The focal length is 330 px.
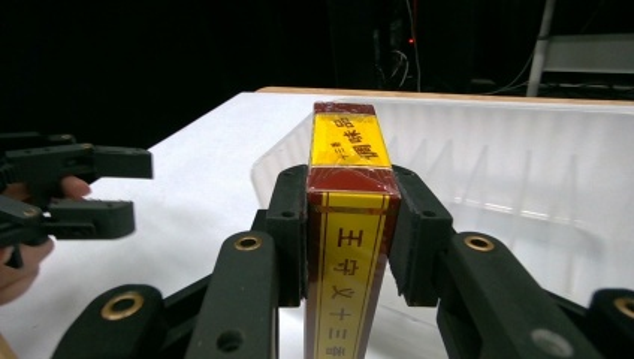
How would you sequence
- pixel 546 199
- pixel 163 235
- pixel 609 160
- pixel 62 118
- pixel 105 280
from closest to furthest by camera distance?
pixel 609 160 → pixel 546 199 → pixel 105 280 → pixel 163 235 → pixel 62 118

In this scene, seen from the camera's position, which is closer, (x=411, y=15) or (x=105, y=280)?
(x=105, y=280)

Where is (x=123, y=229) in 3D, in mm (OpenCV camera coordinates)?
(-112, 29, 189)

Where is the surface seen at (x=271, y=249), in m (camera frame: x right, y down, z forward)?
(-0.010, 0.015, 0.072)

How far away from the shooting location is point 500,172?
0.248 m

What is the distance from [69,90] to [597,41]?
189.3cm

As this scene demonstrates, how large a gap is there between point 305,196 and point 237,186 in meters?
0.313

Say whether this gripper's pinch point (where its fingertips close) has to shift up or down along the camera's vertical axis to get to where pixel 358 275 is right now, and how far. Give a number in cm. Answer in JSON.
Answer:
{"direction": "down", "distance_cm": 2.1}

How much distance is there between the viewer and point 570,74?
141.6cm

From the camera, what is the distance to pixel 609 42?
4.059 ft

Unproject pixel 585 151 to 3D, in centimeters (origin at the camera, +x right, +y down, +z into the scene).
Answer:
(18.0, -1.9, 21.4)

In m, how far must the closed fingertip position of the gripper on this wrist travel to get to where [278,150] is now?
0.152

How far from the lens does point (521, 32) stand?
150.8 cm

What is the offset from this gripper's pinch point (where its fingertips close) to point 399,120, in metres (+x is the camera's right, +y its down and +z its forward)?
(0.063, -0.059, 0.163)

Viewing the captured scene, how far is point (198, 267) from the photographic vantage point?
29.2 cm

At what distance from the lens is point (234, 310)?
5.4 cm

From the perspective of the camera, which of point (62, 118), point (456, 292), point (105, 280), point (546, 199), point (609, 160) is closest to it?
point (456, 292)

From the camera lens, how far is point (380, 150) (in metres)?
0.106

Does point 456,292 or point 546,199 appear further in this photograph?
point 546,199

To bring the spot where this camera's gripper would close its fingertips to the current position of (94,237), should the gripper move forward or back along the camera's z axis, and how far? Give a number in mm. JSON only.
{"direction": "forward", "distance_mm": 72}

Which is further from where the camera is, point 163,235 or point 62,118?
point 62,118

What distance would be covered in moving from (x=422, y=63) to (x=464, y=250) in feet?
6.473

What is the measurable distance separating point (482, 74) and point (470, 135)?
1.760 meters

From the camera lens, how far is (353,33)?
1425 millimetres

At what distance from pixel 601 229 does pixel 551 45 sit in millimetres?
1474

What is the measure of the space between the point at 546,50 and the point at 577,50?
10.8 centimetres

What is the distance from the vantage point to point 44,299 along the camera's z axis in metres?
0.298
